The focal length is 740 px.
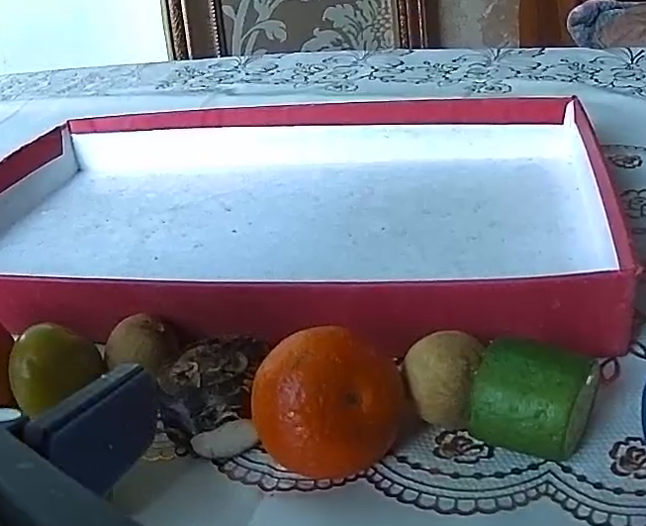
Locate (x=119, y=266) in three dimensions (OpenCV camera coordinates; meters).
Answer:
(-0.095, 0.003, 0.336)

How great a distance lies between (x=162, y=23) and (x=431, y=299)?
2.744 feet

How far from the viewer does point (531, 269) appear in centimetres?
29.0

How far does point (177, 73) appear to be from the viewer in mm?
678

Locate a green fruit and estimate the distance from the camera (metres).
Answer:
(55, 365), 0.231 metres

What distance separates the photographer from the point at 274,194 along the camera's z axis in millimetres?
385

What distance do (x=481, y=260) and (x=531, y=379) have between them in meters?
0.114

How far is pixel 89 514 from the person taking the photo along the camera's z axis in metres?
0.070

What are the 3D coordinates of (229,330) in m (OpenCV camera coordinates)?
(-0.033, 0.024, 0.255)

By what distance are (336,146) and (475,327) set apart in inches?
7.90

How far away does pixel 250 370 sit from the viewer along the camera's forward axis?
22.1cm

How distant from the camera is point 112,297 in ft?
0.847

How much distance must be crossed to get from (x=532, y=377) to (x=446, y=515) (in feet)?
0.145

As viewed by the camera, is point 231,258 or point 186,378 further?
point 231,258

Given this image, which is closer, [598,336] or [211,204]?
[598,336]

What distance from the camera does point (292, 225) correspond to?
0.354 m

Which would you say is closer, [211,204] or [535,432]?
[535,432]

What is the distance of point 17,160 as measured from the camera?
405mm
